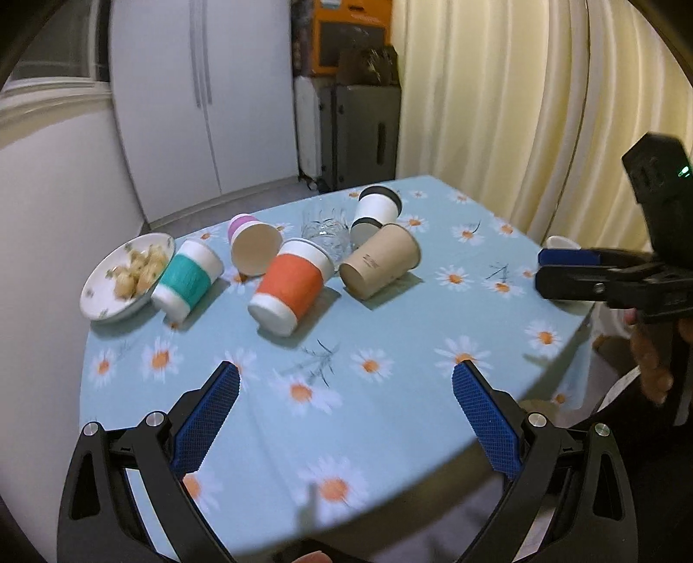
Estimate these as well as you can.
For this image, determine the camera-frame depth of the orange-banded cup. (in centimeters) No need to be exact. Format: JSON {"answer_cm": 27}
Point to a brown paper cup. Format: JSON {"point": [381, 262]}
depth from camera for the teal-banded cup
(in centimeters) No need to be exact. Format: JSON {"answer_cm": 28}
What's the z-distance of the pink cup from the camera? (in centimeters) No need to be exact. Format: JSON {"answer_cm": 33}
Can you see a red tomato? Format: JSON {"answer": false}
